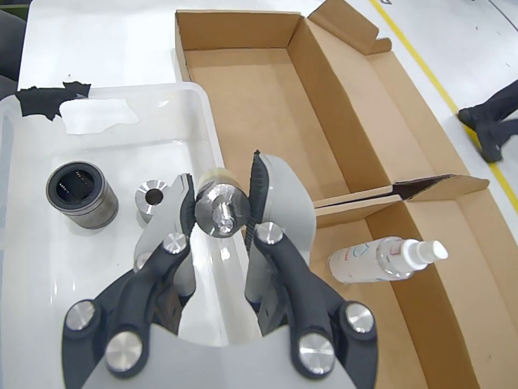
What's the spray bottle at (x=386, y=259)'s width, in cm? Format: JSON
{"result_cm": 4.2}

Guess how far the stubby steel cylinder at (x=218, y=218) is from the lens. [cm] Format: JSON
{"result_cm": 11.3}

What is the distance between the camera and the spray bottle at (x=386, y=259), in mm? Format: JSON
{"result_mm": 230}

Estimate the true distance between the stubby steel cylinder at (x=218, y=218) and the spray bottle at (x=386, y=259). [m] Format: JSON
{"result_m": 0.198}

